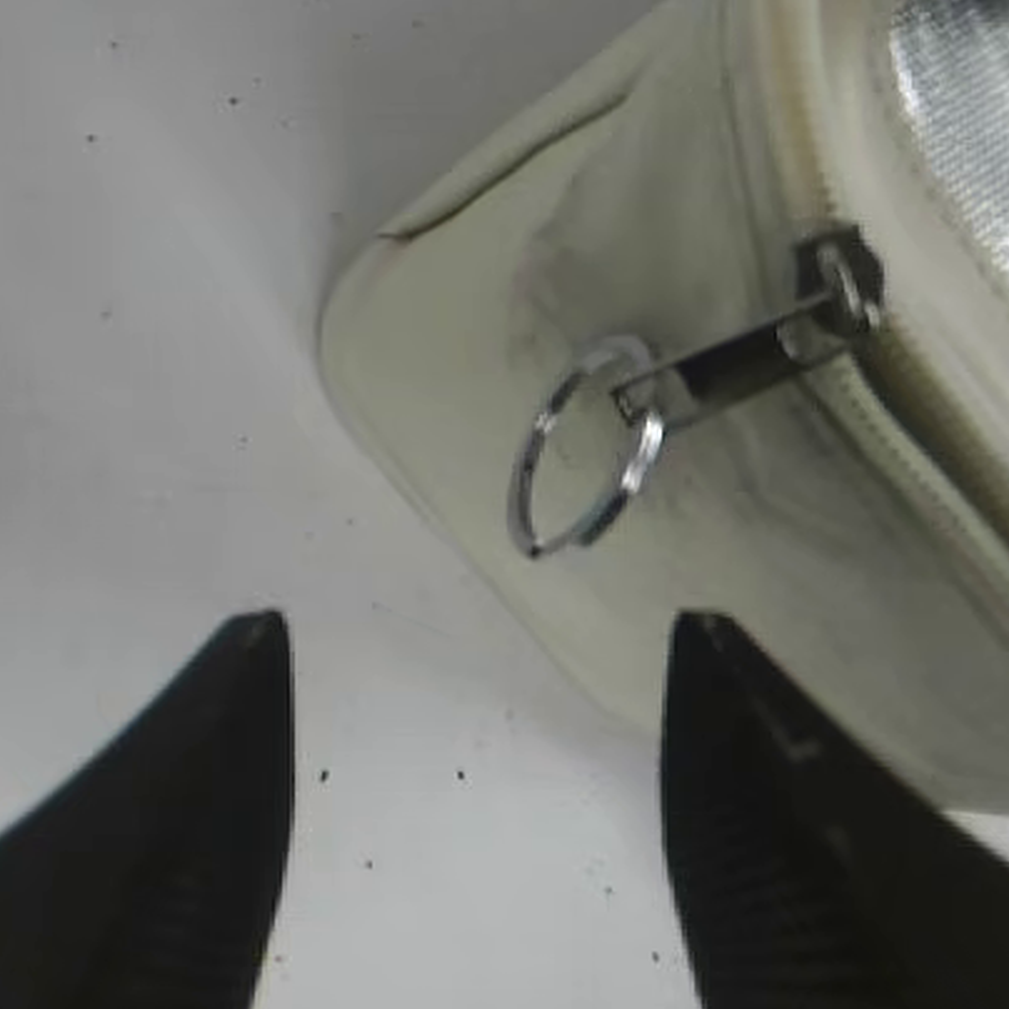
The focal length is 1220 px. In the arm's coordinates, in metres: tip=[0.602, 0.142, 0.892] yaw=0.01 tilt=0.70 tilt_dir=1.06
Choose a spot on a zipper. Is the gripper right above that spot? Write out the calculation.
Zipper: at (827, 238)
Spot straight below the gripper: (213, 672)
Gap right in the picture ≈ 0.036 m
Gap up in the picture ≈ 0.049 m
Picture right, in the arm's axes = (cos(yaw), sin(yaw)) = (cos(0.01), sin(0.01)) = (1.000, 0.010)
Picture up, in the arm's axes = (-sin(yaw), cos(yaw)) = (-0.010, 1.000)
Move = gap right × picture right + gap up × picture up = 0.036 × (1.000, 0.010) + 0.049 × (-0.010, 1.000) = (0.036, 0.049) m
Goal = tip + move = (0.602, 0.142) + (0.036, 0.049) = (0.638, 0.191) m
Distance to move = √(0.036² + 0.049²) = 0.061 m
Lined up (within 0.02 m)? 0.061 ≥ 0.02, so no
